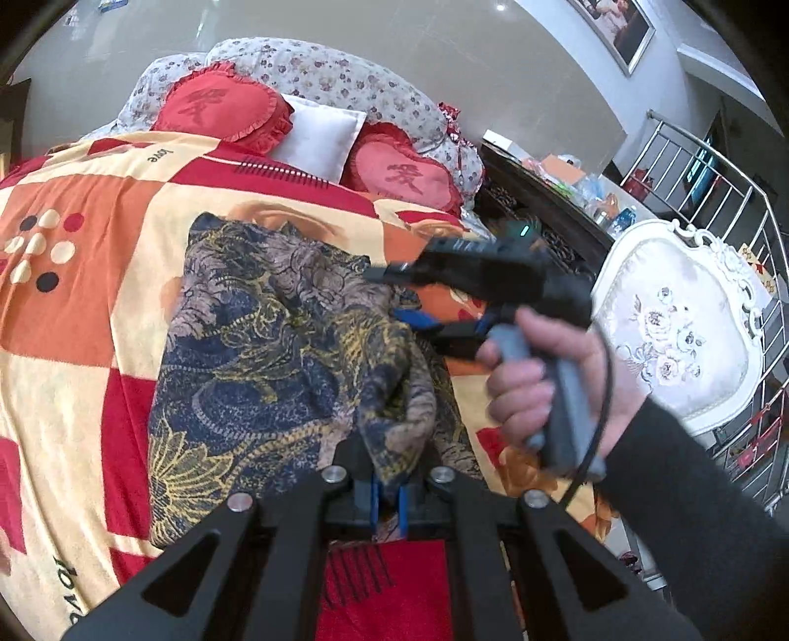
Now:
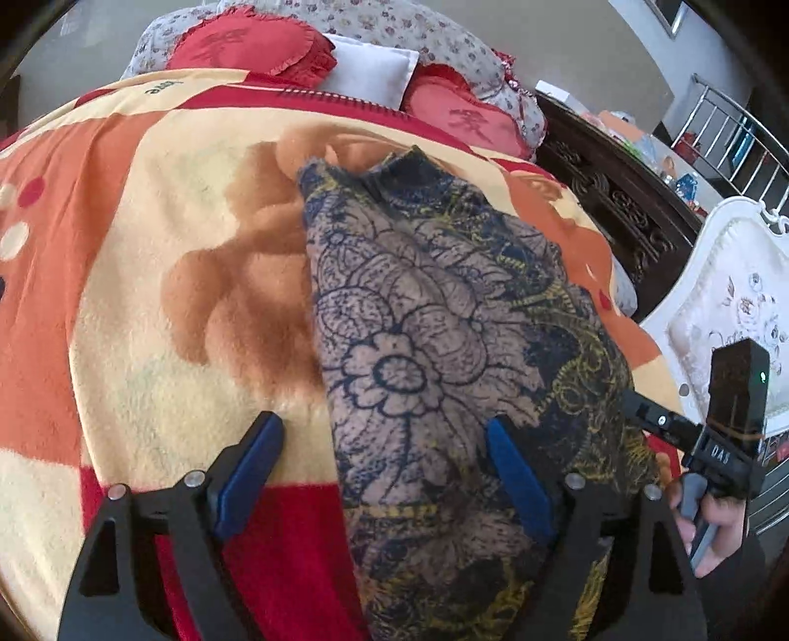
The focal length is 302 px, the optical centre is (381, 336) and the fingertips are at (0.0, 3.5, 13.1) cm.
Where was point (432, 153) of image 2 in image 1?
[323, 218]
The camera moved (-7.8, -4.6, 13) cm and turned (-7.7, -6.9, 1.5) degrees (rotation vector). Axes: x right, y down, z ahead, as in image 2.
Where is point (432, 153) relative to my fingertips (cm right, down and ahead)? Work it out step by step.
In image 1: (323, 218)
Lens distortion: too large to triangulate
Depth ≈ 21.1 cm
Right of the camera ≈ 4.1 cm
Down from the camera ≈ -14.9 cm
From the fingertips = (right, down, depth) − fingertips = (4.1, -14.9, 21.1) − (0.0, 3.5, 13.1) = (4.1, -18.4, 8.0) cm
Is that point where the fingertips would close? no
